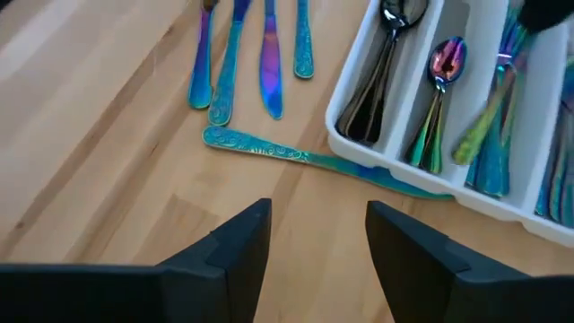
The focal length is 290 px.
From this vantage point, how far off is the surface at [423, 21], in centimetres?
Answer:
29.7 centimetres from the camera.
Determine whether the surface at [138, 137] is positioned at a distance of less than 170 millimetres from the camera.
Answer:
no
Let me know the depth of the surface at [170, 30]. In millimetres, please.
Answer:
Depth: 283 millimetres.
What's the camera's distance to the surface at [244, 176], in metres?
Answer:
0.239 metres, roughly.
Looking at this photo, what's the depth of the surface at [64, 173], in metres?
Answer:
0.226 metres from the camera.
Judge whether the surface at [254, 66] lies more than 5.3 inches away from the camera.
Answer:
yes
